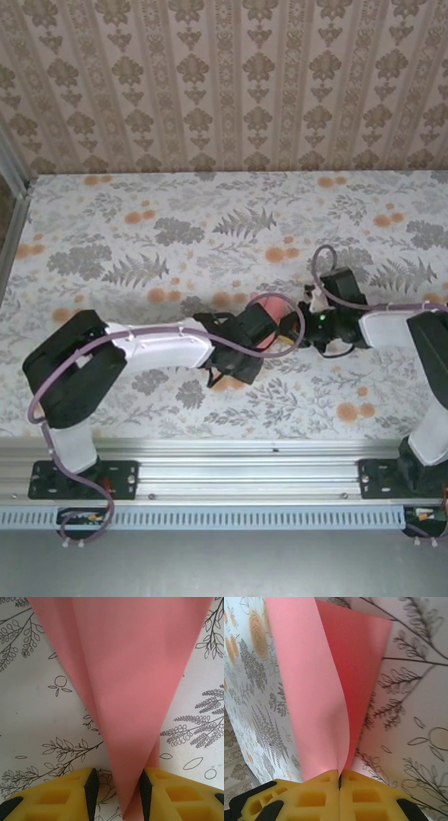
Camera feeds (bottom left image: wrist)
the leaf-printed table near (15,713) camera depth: 0.090 metres
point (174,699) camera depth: 0.089 metres
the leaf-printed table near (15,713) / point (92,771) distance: 0.047 metres
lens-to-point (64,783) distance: 0.073 metres
